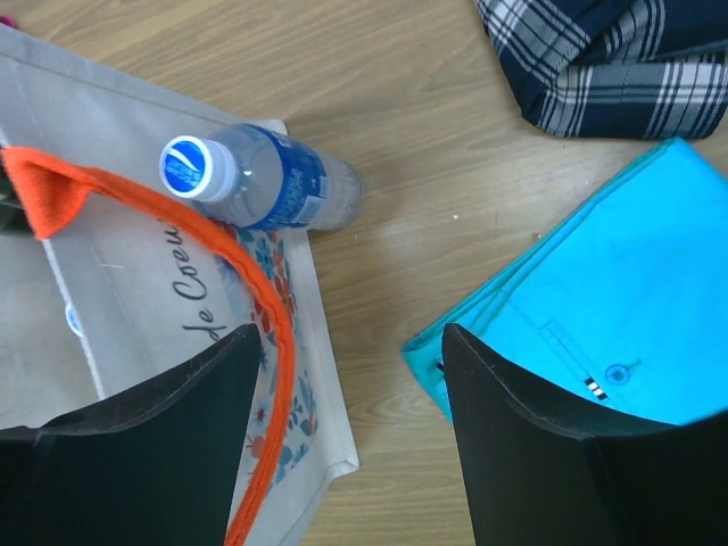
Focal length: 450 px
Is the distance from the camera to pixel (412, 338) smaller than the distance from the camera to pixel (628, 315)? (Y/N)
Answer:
N
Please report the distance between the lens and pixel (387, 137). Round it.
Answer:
about 0.39 meters
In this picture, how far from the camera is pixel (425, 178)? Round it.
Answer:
about 0.39 meters
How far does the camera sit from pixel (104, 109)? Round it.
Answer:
about 0.23 meters
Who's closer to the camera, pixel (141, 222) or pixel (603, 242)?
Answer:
pixel (141, 222)
